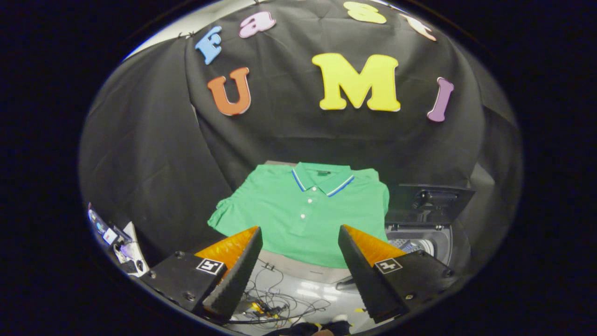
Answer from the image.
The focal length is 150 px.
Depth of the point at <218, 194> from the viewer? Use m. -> Roughly 1.026 m from the viewpoint.
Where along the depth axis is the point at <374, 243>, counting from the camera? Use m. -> It's 0.100 m away.
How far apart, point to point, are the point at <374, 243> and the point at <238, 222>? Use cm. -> Estimated: 28.7 cm.
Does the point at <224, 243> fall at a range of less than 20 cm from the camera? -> Yes.
